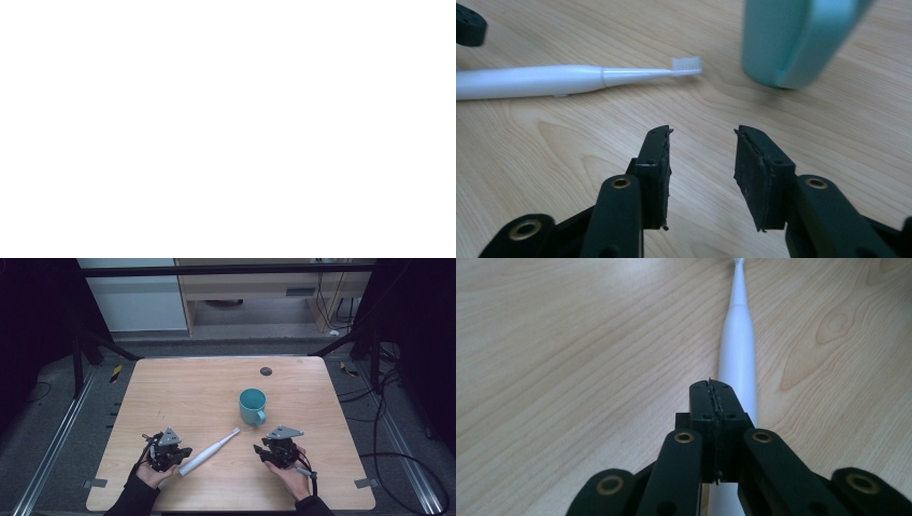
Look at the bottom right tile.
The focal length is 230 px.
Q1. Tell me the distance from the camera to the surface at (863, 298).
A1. 8.2 inches

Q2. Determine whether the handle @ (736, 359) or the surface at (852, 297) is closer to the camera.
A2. The handle @ (736, 359)

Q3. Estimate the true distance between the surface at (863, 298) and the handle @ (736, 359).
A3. 6.0 inches

